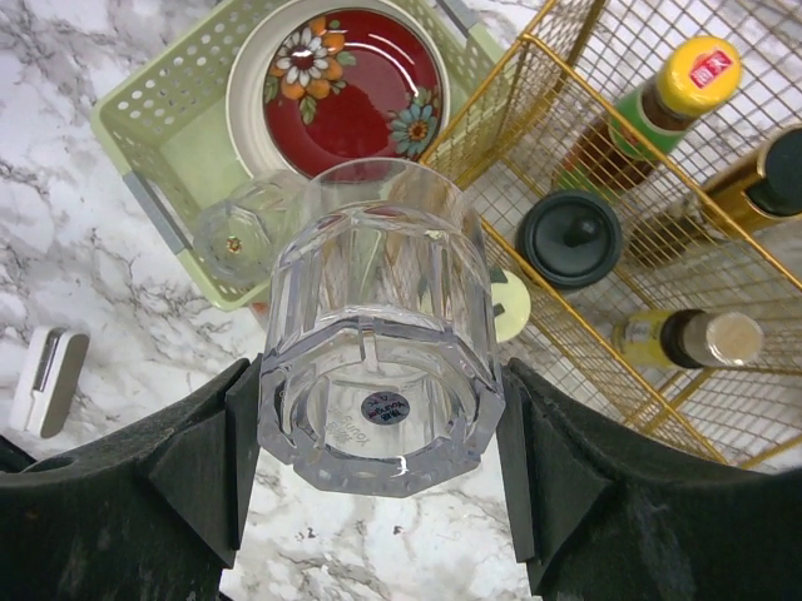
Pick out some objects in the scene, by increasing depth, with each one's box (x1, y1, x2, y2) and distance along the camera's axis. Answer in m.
clear drinking glass: [258, 159, 504, 497]; 0.119 m
yellow-capped bottle: [554, 36, 742, 192]; 0.216 m
small spice bottle: [612, 309, 763, 369]; 0.273 m
black round lid jar: [516, 190, 623, 292]; 0.291 m
clear drinking glass: [193, 170, 318, 287]; 0.366 m
red floral plate: [263, 8, 449, 177]; 0.446 m
white plastic device: [9, 327, 89, 438]; 0.448 m
light green plastic basket: [91, 0, 503, 311]; 0.460 m

